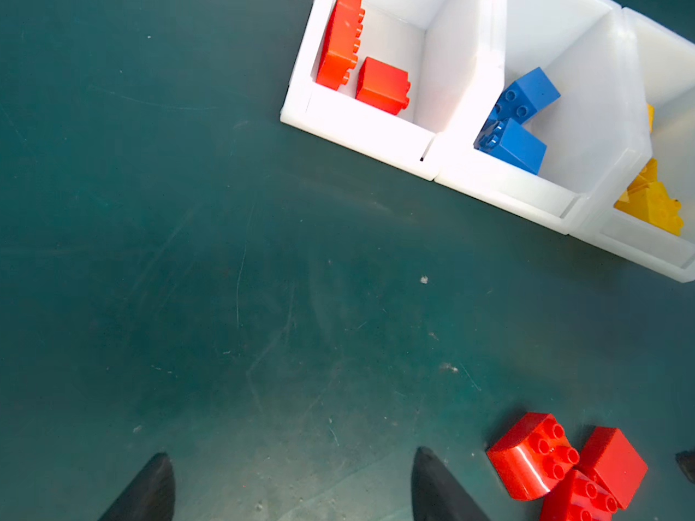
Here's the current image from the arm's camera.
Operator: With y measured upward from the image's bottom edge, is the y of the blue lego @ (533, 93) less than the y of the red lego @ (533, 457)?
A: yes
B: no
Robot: B
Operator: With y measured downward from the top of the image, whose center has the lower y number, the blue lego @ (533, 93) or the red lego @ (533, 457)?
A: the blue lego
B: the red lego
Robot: A
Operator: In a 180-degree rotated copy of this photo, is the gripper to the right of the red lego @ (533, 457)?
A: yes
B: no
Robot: A
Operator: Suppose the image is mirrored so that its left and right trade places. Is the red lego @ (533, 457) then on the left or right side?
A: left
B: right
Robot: A
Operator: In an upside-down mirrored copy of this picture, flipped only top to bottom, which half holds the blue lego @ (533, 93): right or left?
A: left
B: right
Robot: B
